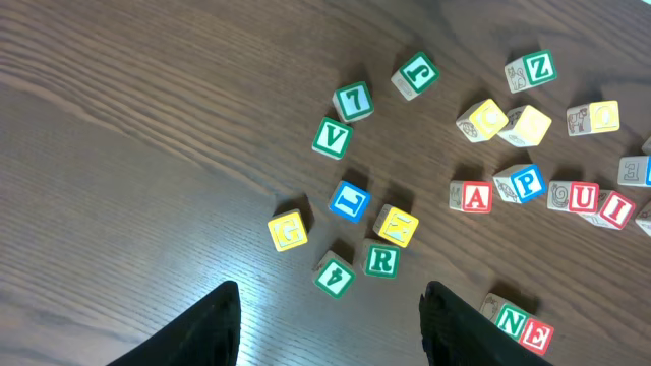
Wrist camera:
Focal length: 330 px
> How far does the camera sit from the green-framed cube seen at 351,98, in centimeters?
Approximately 30.6 cm.
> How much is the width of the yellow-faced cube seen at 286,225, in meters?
Approximately 0.030 m.
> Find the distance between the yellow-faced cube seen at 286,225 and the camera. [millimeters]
Approximately 305 mm.
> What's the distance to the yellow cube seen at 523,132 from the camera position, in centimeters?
Approximately 31.7 cm.
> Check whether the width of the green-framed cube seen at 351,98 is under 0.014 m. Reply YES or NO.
NO.
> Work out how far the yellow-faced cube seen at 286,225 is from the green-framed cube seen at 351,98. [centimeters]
Approximately 13.2 cm.
